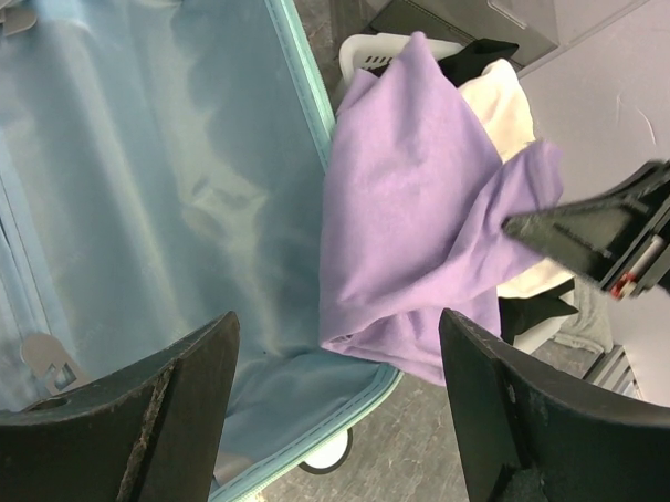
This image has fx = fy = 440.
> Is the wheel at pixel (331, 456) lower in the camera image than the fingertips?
yes
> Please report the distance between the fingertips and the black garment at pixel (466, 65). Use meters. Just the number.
0.426
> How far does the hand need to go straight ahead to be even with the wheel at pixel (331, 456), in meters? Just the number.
0.025
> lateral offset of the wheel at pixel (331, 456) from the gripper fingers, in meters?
0.008 left
